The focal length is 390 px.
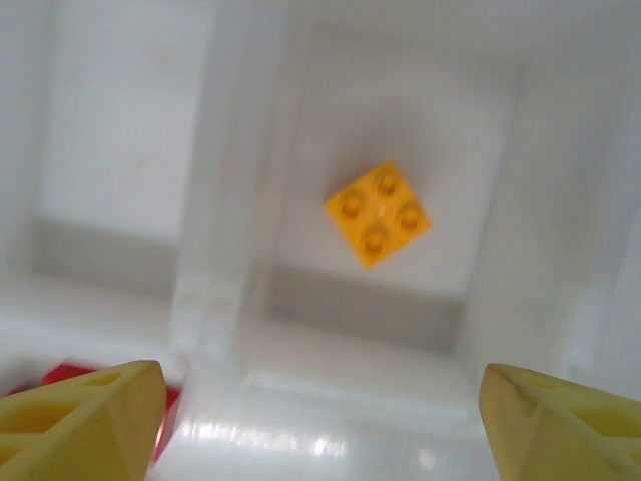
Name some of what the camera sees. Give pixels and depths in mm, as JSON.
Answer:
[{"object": "yellow brick", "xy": [379, 212], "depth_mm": 156}]

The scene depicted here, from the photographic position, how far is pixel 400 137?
184 millimetres

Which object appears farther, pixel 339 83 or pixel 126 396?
pixel 339 83

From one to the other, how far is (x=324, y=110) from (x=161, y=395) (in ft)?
0.454

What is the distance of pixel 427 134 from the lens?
0.602 ft

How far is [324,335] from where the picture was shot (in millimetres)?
195

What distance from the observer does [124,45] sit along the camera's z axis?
182 mm

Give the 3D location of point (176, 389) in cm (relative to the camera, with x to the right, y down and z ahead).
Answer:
(-7.5, 7.9, 20.8)

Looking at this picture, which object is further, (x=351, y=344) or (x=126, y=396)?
(x=351, y=344)

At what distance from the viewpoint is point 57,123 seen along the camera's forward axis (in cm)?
18.7

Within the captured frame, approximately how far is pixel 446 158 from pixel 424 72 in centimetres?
4.1

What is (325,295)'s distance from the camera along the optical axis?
0.648 feet

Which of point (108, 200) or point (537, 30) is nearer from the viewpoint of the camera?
point (537, 30)

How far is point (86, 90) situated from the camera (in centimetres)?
18.5

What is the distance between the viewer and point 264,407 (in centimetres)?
20.9

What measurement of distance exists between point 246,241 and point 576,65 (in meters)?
0.137

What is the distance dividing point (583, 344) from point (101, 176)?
8.33 inches

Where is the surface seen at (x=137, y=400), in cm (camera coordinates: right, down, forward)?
(-3.8, 3.3, 8.2)
